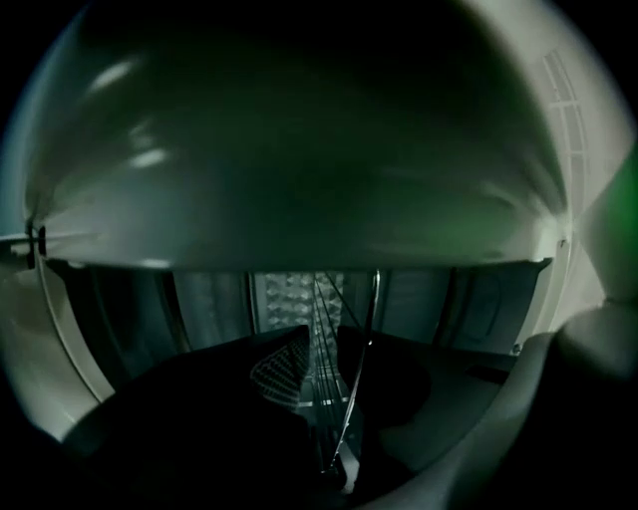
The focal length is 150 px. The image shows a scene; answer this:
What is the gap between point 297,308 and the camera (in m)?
0.269

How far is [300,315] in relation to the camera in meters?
0.271
